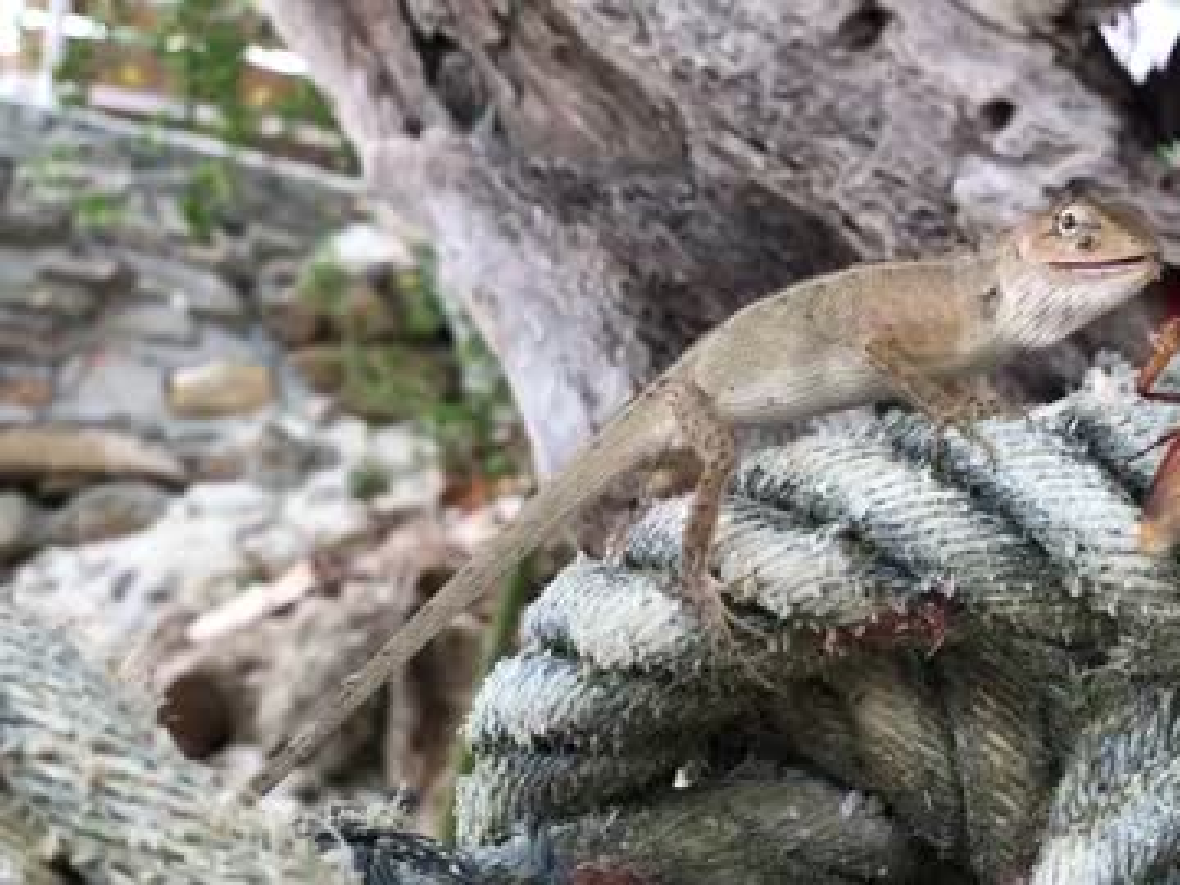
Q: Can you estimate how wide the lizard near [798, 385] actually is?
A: 1.0 in
